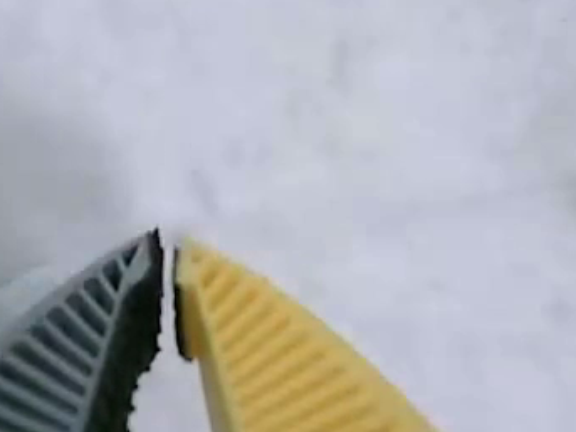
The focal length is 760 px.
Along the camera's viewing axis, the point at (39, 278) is five inches out.
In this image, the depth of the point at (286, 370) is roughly four inches.
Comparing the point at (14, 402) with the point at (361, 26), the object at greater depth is the point at (361, 26).
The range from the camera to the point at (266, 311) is four inches.
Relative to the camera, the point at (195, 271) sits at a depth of five inches.
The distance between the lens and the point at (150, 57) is five inches.
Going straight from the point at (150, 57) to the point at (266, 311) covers two inches.
